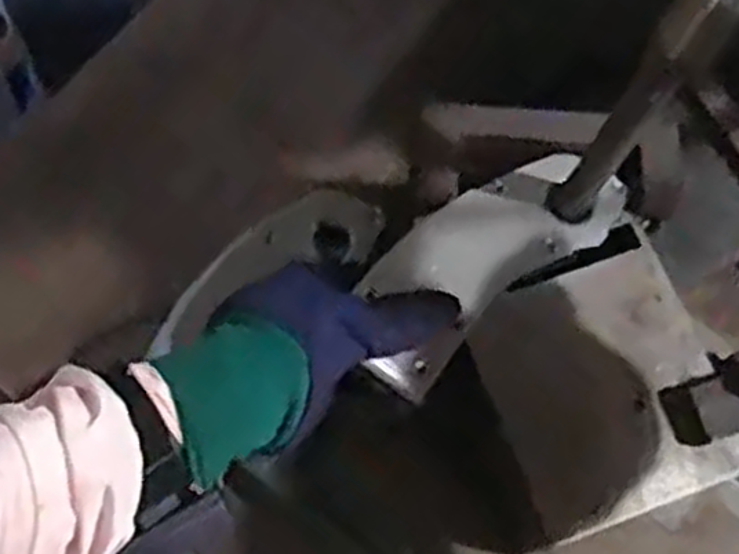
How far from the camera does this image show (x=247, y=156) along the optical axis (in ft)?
2.293

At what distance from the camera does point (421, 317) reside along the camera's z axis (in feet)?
1.647

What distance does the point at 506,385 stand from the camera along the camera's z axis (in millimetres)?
510

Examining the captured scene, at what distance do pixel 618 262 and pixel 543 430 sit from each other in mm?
104

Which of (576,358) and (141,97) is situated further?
(141,97)

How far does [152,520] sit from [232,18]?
39.9cm

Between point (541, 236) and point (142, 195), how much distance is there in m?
0.294

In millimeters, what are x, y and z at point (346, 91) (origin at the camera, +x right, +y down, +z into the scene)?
(-16, -134, 714)

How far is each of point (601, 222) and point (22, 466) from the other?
32.2cm

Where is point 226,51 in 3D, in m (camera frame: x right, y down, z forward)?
(-0.103, -0.163, 0.712)

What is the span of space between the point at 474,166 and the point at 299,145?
0.202 m

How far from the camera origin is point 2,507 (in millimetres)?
386

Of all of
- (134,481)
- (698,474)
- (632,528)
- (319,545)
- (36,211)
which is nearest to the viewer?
(134,481)

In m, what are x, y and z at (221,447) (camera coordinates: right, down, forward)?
(-0.068, 0.078, 0.453)

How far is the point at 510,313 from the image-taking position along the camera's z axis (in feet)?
1.696

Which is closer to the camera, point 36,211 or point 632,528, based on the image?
point 632,528

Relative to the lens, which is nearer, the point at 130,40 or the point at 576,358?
the point at 576,358

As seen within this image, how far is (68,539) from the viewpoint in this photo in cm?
42.5

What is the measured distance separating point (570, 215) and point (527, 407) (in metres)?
0.106

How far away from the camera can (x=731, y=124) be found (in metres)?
0.605

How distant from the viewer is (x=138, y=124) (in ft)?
2.281

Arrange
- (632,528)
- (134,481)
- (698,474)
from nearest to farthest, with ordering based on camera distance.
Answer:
1. (134,481)
2. (698,474)
3. (632,528)

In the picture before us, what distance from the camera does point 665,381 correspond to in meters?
0.522
